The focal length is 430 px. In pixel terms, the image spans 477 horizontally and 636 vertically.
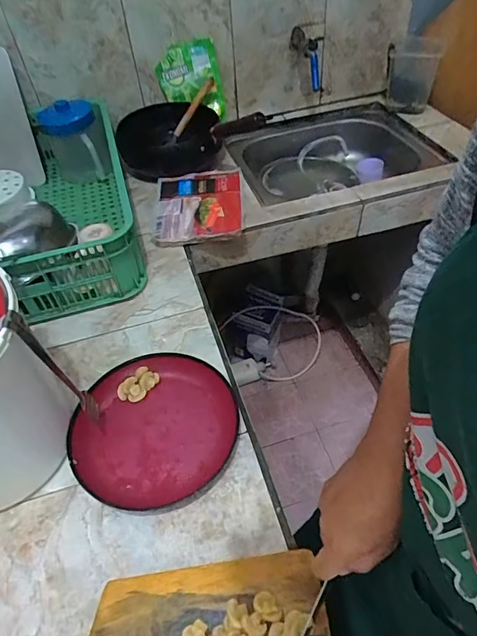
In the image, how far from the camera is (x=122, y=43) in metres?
1.05

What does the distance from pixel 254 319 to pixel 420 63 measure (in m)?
0.89

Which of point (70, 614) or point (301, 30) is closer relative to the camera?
point (70, 614)

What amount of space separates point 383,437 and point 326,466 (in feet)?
3.52

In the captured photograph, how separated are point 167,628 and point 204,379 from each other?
0.30m

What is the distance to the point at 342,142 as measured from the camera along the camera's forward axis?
1297 mm

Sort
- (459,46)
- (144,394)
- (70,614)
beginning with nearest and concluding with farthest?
1. (70,614)
2. (144,394)
3. (459,46)

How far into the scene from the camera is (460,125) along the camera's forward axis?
1103 millimetres

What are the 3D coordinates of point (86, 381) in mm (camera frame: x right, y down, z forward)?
(-234, 99, 669)

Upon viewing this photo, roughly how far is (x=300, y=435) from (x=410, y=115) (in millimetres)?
1024

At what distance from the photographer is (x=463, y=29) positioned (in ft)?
3.64

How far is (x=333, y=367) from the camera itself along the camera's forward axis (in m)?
1.64

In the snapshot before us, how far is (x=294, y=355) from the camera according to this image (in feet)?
5.42

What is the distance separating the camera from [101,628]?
44.7 cm

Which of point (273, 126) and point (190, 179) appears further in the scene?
point (273, 126)

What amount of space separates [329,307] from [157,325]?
3.722ft

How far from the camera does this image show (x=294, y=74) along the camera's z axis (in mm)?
1244

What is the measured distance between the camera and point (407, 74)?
1.20 m

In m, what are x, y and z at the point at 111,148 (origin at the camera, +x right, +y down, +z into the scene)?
(-0.301, -0.401, 1.029)

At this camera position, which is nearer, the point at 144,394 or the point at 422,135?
the point at 144,394

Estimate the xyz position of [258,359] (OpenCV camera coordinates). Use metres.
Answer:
(0.075, 0.154, 1.616)

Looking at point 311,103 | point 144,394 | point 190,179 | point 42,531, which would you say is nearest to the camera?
point 42,531

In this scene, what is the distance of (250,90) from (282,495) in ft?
3.88
